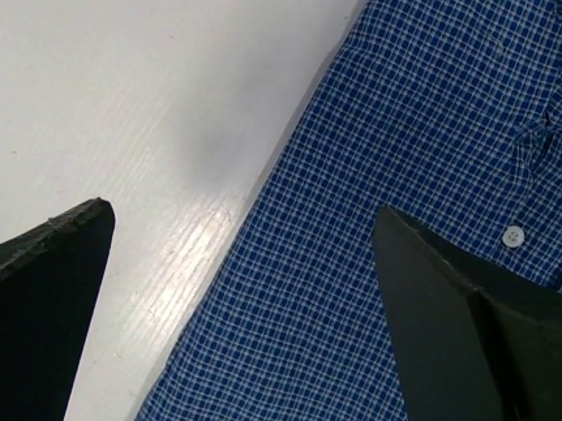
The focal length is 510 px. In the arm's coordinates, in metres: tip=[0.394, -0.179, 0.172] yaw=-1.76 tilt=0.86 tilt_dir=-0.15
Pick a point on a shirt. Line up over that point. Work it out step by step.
Shirt: at (497, 95)
Where the gripper would land: (263, 183)
Gap right in the image: about 0.128 m
Gap up in the image: about 0.050 m
Image right, in the arm's axes = (cos(yaw), sin(yaw)) = (cos(-1.76), sin(-1.76)) = (-0.188, -0.982)
Image up, in the arm's axes = (-sin(yaw), cos(yaw)) = (0.982, -0.188)
Move = gap right * image right + gap up * image up = 0.128 * (-0.188, -0.982) + 0.050 * (0.982, -0.188) = (0.025, -0.135) m
Goal = tip + move = (0.394, -0.179) + (0.025, -0.135) = (0.419, -0.314) m
Distance to move = sqrt(0.025^2 + (-0.135)^2) = 0.137 m
Lined up before the move (within 0.02 m)? 0.137 >= 0.02, so no
